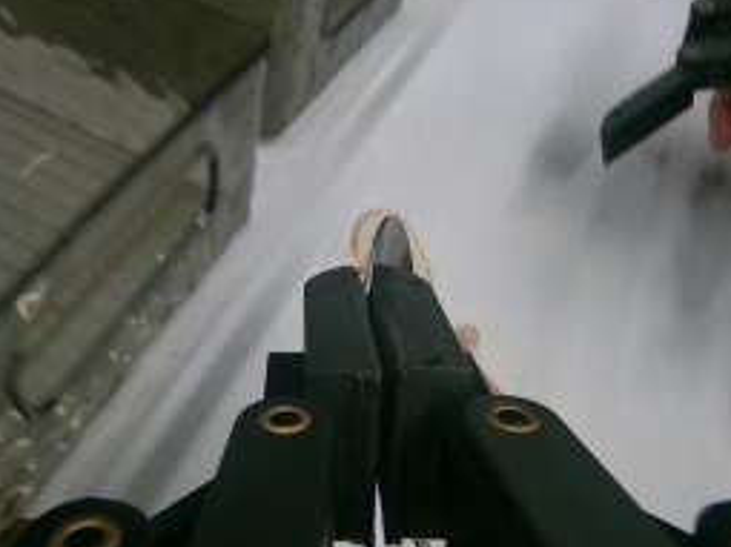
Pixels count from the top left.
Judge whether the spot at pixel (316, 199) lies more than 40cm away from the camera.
No.
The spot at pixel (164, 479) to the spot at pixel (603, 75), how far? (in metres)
Around 0.304m.
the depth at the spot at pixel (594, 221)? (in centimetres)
Somewhere near 27.8cm.
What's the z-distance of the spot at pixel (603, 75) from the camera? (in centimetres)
Its depth is about 34.9cm.
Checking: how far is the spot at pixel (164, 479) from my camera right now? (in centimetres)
Roughly 17.3cm from the viewpoint.
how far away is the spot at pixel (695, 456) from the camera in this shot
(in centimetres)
It's about 22.0cm away.
